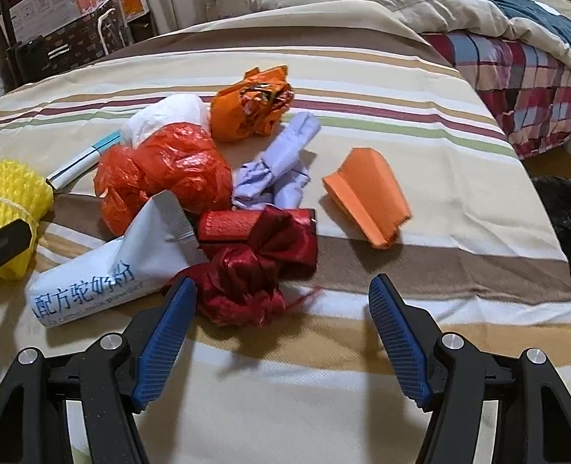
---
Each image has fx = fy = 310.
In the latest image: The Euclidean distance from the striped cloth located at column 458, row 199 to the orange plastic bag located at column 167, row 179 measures 156 millimeters.
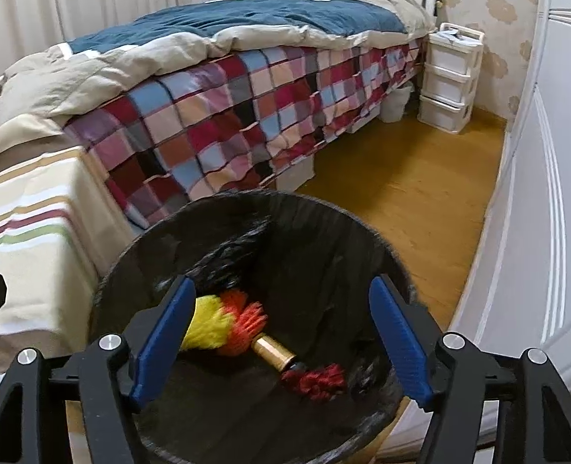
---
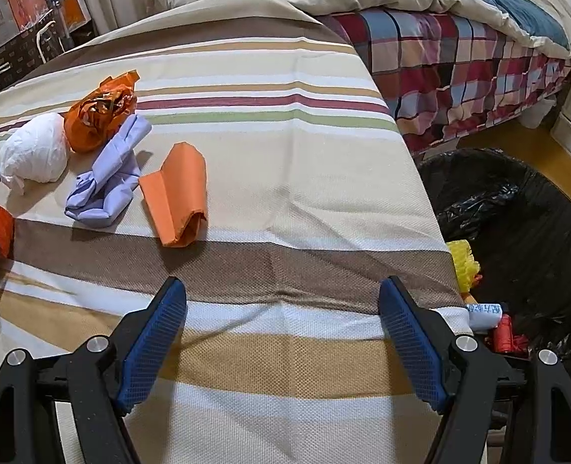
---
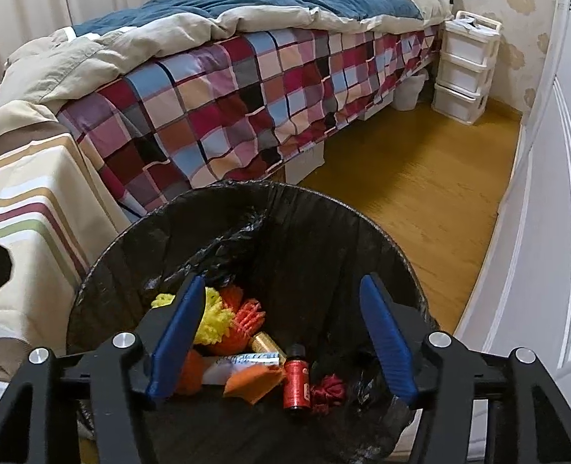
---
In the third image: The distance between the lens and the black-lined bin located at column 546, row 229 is 261 millimeters.
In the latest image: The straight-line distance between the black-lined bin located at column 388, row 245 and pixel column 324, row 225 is 67 millimeters.
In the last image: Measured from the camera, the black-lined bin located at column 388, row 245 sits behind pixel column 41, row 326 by 93 millimeters.
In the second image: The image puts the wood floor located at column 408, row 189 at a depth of 1186 millimeters.
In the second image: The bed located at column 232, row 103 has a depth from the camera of 620 millimeters.
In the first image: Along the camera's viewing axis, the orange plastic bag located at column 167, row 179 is 135 millimeters out.
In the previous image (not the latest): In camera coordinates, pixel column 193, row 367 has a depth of 107 millimeters.
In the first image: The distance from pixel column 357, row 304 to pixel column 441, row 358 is 59 millimeters.
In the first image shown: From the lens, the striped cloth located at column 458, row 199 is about 158 millimeters away.
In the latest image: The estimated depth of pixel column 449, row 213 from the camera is 1005 millimeters.
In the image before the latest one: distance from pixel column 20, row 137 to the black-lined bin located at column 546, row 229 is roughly 489 millimeters
